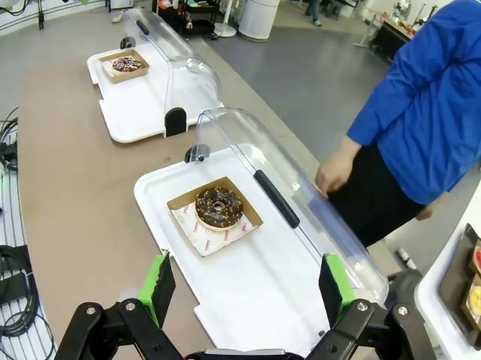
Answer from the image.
What gripper opening do I need for the chocolate donut at (218, 204)? Answer: roughly 3.5 inches
How far is it from the chocolate donut at (218, 204) over to the cardboard tray at (117, 76)? Answer: ~19.8 inches
